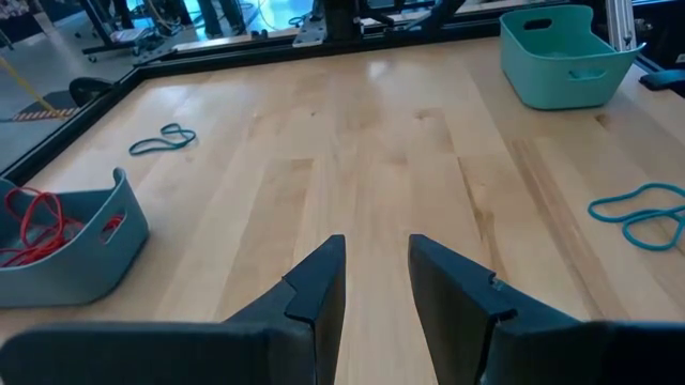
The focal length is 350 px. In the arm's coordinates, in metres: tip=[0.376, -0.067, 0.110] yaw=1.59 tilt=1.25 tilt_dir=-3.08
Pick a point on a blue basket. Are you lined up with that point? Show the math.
Blue basket: at (75, 276)
Spot straight below the gripper: below the image
Gap right in the image ≈ -0.206 m
Gap up in the image ≈ 0.074 m
Image right, in the arm's axes = (cos(yaw), sin(yaw)) = (cos(1.59), sin(1.59)) = (-0.019, 1.000)
Image up, in the arm's axes = (-sin(yaw), cos(yaw)) = (-1.000, -0.019)
Move = gap right · image right + gap up · image up = -0.206 · (-0.019, 1.000) + 0.074 · (-1.000, -0.019) = (-0.070, -0.207) m
New position = tip + move = (0.376, -0.067) + (-0.070, -0.207) = (0.306, -0.274) m
Distance to move = √((-0.070)² + (-0.207)²) = 0.219 m
Lined up (within 0.02 m)? 0.219 ≥ 0.02, so no
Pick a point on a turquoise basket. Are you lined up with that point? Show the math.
Turquoise basket: at (564, 68)
Spot straight below the gripper: below the image
Gap right in the image ≈ 0.189 m
Gap up in the image ≈ 0.253 m
Image right, in the arm's axes = (cos(yaw), sin(yaw)) = (cos(1.59), sin(1.59)) = (-0.019, 1.000)
Image up, in the arm's axes = (-sin(yaw), cos(yaw)) = (-1.000, -0.019)
Move = gap right · image right + gap up · image up = 0.189 · (-0.019, 1.000) + 0.253 · (-1.000, -0.019) = (-0.257, 0.184) m
New position = tip + move = (0.376, -0.067) + (-0.257, 0.184) = (0.119, 0.117) m
Distance to move = √((-0.257)² + 0.184²) = 0.316 m
Lined up (within 0.02 m)? 0.316 ≥ 0.02, so no
